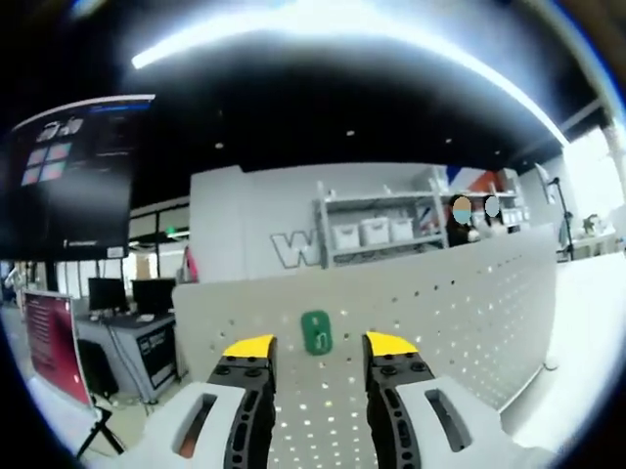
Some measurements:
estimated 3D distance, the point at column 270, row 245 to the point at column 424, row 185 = 2.3 m
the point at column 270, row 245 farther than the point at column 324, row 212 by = 0.5 m
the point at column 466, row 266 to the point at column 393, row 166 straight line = 3.2 m
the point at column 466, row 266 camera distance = 0.2 m
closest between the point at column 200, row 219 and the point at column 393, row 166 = The point at column 200, row 219
